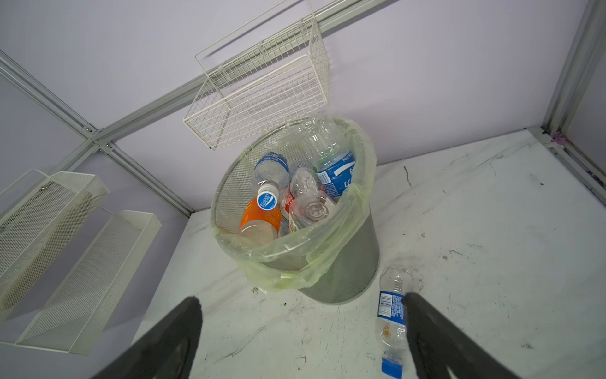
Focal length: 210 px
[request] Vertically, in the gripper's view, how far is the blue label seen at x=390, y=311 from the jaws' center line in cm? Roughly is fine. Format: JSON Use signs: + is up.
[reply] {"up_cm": -26}
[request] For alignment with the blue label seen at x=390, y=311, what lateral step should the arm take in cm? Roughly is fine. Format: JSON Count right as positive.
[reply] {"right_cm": 16}
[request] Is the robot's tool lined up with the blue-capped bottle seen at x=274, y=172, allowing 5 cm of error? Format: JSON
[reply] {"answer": false}
